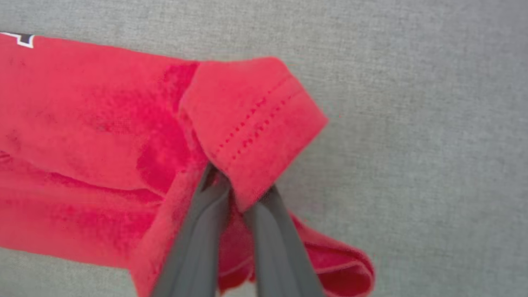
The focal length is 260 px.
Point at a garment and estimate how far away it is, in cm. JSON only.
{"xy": [51, 107], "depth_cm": 16.9}
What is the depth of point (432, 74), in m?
0.145
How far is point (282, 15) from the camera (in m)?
0.157
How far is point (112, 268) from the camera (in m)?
0.168
